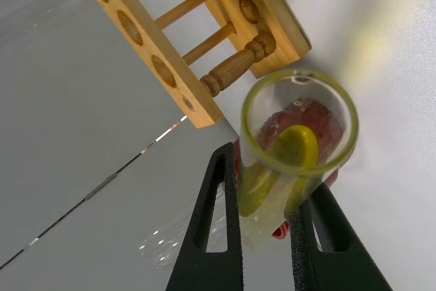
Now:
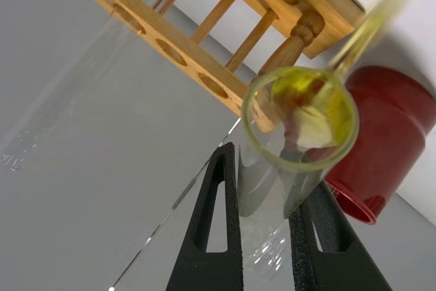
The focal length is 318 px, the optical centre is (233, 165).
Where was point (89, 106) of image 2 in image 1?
[16, 69]
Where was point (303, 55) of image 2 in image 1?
[249, 71]
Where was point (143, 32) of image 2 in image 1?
[105, 0]
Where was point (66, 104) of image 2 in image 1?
out of view
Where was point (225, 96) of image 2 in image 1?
[173, 85]
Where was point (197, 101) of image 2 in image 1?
[138, 95]
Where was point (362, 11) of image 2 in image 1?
[308, 45]
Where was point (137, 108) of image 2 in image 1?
[71, 85]
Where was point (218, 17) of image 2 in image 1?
[181, 13]
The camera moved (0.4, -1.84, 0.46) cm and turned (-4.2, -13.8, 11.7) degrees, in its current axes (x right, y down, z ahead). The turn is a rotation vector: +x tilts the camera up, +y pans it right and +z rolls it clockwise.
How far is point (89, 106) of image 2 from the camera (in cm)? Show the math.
Match in image 1: (16, 69)
Lens distortion: small
Without the rotation = (16, 69) rotated by (4.2, 13.8, -11.7) degrees = (96, 91)
Disparity in y = 91 - 106 = -15 px
Pixels from centre = 91 - 165 = -74 px
Depth = (focal length · move down - pixels from centre · move ahead) / disparity = (318 · (-1.84) - (-74) · 0.46) / (-15) = (-585.12 - (-34.04)) / (-15) = -551.08 / (-15) = 36.7 cm
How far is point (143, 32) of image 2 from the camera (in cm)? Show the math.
Match in image 1: (105, 0)
Lens distortion: small
Without the rotation = (105, 0) rotated by (4.2, 13.8, -11.7) degrees = (153, 5)
Disparity in y = 5 - 32 = -27 px
Pixels from centre = 5 - 165 = -160 px
Depth = (focal length · move down - pixels from centre · move ahead) / disparity = (318 · (-1.84) - (-160) · 0.46) / (-27) = (-585.12 - (-73.6)) / (-27) = -511.52 / (-27) = 18.9 cm
